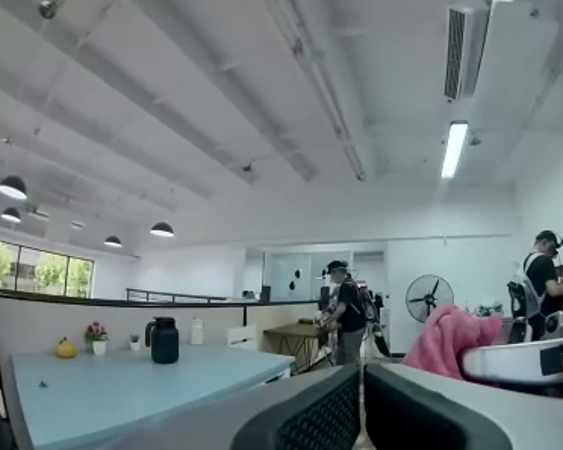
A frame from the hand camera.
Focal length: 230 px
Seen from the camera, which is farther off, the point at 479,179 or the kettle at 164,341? The point at 479,179
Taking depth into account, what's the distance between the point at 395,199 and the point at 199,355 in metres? About 4.02 metres
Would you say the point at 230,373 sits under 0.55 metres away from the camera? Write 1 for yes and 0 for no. 0
